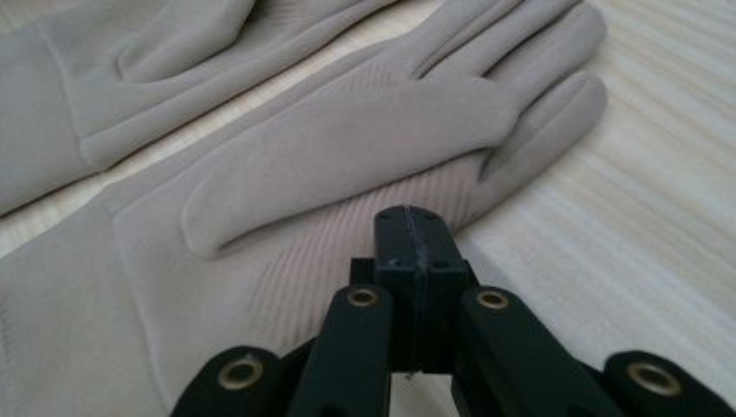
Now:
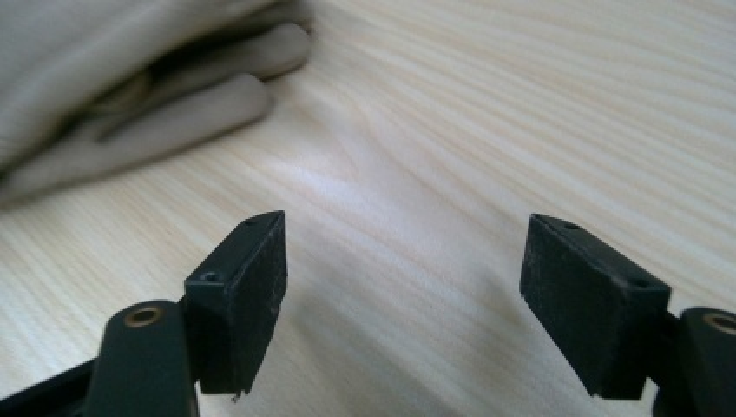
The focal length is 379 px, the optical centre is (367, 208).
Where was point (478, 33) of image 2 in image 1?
out of view
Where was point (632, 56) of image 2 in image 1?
out of view
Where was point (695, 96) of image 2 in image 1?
out of view
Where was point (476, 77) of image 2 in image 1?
out of view
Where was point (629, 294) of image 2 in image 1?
on the gripper
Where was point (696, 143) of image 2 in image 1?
out of view
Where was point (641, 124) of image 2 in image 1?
out of view
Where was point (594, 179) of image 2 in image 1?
out of view
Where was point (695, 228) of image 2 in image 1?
out of view
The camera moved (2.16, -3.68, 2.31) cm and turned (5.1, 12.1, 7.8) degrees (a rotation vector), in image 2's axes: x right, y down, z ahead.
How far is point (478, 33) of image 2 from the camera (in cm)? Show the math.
In image 1: out of view, so can't triangulate
Estimated depth ≈ 16.9 cm
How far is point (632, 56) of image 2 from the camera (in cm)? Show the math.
In image 1: out of view, so can't triangulate
Estimated depth ≈ 16.3 cm
